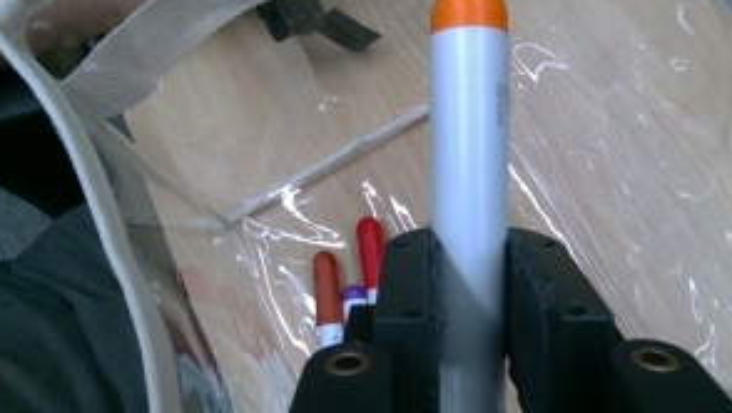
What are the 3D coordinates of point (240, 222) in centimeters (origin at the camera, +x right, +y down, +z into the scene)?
(-8.2, 1.1, 36.9)

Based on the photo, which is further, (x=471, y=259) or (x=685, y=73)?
(x=685, y=73)

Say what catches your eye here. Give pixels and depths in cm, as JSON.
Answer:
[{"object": "pouch", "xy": [698, 172], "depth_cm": 32.7}, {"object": "marker", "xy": [466, 160], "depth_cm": 9.8}]

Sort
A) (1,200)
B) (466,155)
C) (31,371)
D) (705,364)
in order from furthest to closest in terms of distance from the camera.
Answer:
(1,200), (31,371), (705,364), (466,155)

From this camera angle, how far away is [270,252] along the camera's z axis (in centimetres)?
36.0

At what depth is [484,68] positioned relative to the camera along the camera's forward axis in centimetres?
10.0

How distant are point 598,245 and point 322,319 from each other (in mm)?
176

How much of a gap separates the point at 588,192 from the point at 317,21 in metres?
0.206

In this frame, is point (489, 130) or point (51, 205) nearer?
point (489, 130)

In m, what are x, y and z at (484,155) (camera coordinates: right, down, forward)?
(0.022, -0.009, 0.098)

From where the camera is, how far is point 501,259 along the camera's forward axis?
0.334 feet

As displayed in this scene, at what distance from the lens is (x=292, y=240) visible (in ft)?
1.179

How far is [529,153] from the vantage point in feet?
1.150

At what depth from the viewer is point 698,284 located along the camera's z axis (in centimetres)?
30.5

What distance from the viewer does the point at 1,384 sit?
0.322m

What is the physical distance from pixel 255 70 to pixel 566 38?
0.730ft

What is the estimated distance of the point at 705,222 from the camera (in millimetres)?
316

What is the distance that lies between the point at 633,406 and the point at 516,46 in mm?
355
